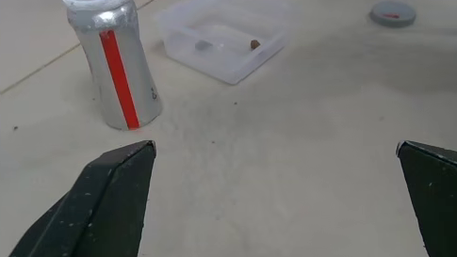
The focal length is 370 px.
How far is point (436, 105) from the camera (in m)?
0.306
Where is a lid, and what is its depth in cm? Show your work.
Location: (392, 13)
Edges: (369, 13), (415, 16)
Size in pixels = √((415 - 369)² + (16 - 13)²) = 46 px
Physical size ≈ 5.0 cm
Depth = focal length · physical size / size in pixels = 370 · 5.0 / 46 = 40.2 cm
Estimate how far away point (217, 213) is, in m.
0.241
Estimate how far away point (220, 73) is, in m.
0.348
